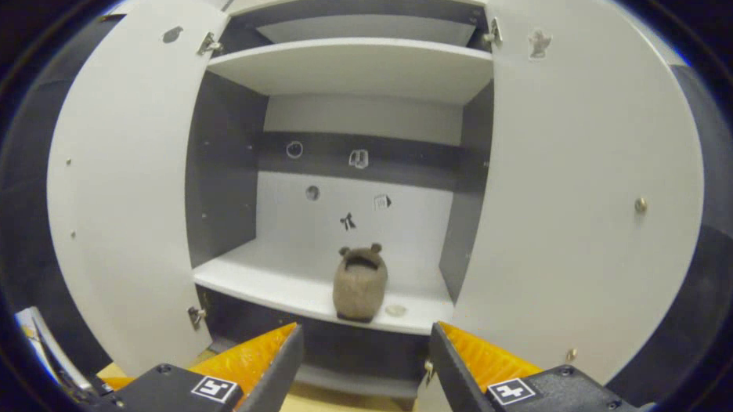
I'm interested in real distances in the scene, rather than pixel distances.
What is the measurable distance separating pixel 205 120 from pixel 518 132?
498 mm

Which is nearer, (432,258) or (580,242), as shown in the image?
(580,242)

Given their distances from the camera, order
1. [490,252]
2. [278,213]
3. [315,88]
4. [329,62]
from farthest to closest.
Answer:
[278,213] → [315,88] → [329,62] → [490,252]

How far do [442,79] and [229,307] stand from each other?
0.703m

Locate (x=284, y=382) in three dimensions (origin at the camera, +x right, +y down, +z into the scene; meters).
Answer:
(-0.041, 0.098, 0.090)

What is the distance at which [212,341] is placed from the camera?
394 millimetres

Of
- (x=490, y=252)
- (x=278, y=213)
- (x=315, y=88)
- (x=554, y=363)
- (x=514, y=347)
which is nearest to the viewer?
(x=554, y=363)

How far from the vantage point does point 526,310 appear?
5.84 inches

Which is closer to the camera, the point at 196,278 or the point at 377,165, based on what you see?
the point at 196,278

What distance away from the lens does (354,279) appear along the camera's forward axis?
12.18 inches

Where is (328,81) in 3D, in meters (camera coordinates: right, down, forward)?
(-0.080, -0.304, 0.473)

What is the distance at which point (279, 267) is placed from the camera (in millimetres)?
482

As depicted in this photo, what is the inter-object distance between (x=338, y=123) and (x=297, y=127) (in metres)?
0.109

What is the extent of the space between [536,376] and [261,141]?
0.706 meters

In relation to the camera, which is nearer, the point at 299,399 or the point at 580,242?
the point at 580,242

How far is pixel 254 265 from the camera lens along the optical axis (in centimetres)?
46.7

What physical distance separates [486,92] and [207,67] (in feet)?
1.649

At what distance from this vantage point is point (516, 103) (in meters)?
0.206

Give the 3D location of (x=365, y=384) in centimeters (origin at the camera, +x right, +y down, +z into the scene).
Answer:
(-0.3, 37.8, 35.7)

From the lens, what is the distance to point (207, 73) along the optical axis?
0.339 metres

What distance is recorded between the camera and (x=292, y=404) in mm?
359

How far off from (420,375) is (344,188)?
50.6 cm

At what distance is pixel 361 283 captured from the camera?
1.009ft
